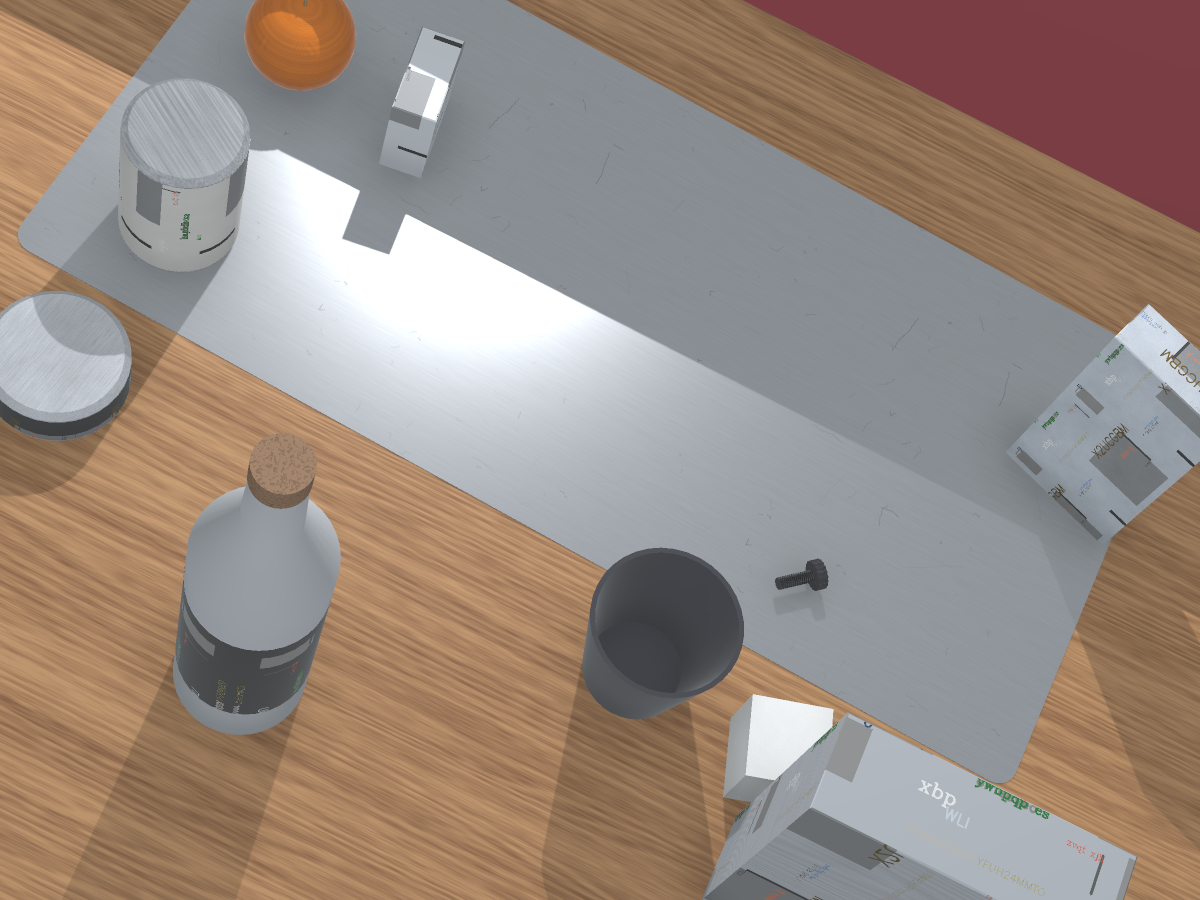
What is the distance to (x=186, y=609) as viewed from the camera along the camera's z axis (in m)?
1.106

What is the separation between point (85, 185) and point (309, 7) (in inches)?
7.01

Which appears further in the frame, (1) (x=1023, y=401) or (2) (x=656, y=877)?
(1) (x=1023, y=401)

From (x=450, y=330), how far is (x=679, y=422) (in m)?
0.155

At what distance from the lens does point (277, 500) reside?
3.200 feet

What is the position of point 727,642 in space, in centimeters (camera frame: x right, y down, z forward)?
(7.3, 11.0, 123.9)

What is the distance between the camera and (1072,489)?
138.2cm

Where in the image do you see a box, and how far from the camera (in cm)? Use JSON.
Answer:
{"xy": [421, 102], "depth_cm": 134.1}

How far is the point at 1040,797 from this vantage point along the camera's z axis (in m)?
1.318

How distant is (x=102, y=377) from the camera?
1260 millimetres

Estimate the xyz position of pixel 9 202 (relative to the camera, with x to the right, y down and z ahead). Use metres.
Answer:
(-0.363, -0.152, 1.331)

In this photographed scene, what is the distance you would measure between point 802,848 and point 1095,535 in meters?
0.387

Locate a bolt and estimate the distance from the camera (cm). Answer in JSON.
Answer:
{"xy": [808, 576], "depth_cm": 132.9}

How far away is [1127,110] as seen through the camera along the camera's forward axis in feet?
5.690

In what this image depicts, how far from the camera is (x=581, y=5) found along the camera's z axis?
1.483 m

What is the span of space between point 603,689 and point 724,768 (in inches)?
3.72

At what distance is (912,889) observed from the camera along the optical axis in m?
1.095

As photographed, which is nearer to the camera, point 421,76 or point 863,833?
point 863,833

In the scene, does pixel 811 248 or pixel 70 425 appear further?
pixel 811 248
